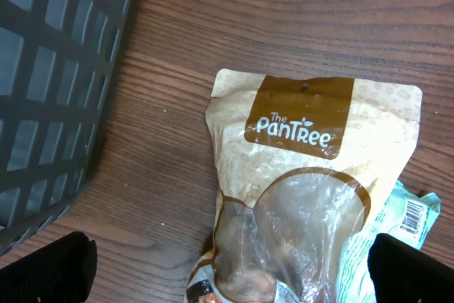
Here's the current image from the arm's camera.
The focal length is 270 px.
From the camera's view, the space between the pale green packet near <405, 218> and the snack pouch near <314, 135> lies on which side of the snack pouch near <314, 135>, left or right?
[A] left
[B] right
[B]
In image pixel coordinates, with x growing rightward, does the snack pouch near <314, 135> have a smaller x value than the pale green packet near <405, 218>?
[A] no
[B] yes
[B]
